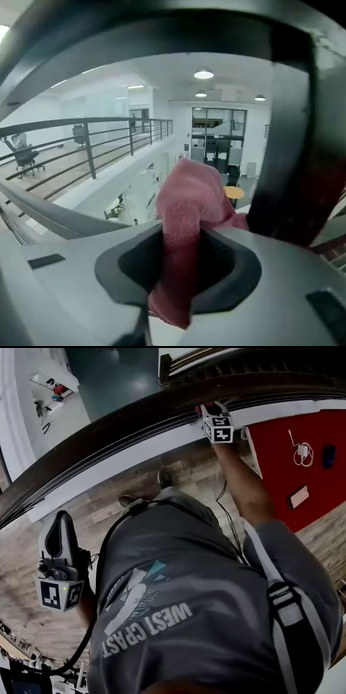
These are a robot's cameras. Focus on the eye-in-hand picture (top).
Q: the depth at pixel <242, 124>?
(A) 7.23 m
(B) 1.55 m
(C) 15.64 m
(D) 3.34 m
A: A
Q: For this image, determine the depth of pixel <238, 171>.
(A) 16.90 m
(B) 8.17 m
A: B
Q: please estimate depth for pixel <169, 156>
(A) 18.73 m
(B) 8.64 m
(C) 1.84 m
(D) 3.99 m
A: B
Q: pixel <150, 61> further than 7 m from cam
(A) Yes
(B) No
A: B
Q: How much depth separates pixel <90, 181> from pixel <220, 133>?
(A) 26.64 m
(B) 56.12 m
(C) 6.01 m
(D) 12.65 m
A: C
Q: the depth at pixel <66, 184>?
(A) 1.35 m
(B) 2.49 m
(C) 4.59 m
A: A
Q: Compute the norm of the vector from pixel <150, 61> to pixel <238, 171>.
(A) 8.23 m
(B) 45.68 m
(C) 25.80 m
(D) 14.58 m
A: A
